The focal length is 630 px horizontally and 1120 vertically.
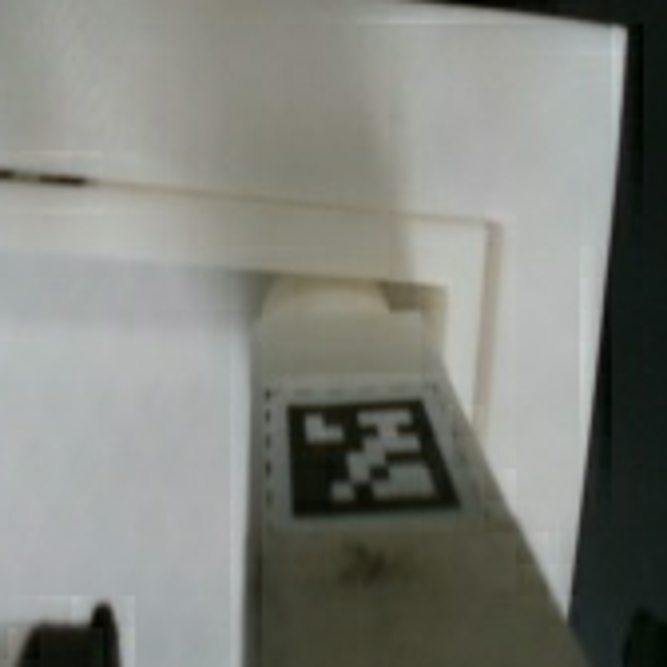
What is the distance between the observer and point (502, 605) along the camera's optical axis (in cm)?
6.5

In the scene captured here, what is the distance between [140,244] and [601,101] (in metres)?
0.083

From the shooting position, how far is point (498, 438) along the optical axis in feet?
0.394

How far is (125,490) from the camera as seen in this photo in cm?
14.3

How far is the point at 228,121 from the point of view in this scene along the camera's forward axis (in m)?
0.107

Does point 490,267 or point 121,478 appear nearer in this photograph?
point 490,267

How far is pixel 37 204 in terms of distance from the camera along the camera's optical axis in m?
0.106

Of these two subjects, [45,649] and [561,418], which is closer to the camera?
[45,649]

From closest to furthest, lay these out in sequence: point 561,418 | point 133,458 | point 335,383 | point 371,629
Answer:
point 371,629
point 335,383
point 561,418
point 133,458

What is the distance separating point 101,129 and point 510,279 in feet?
0.241

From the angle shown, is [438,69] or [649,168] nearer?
[438,69]

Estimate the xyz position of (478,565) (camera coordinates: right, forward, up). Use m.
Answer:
(0.016, 0.069, -0.014)

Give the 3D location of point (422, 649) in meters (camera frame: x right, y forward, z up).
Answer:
(0.009, 0.061, -0.017)

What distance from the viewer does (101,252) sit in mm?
109

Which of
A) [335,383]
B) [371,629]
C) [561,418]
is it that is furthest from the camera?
[561,418]

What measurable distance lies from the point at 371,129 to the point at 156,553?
78 mm

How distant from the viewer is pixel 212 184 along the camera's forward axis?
4.27 inches

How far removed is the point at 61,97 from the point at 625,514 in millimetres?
138

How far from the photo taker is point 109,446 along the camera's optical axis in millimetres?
141

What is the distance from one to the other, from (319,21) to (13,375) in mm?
81

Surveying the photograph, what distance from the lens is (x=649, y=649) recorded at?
0.082 meters

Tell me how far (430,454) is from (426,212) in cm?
3.6

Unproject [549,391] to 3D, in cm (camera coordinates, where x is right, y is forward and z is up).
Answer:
(4.1, 11.9, -0.6)
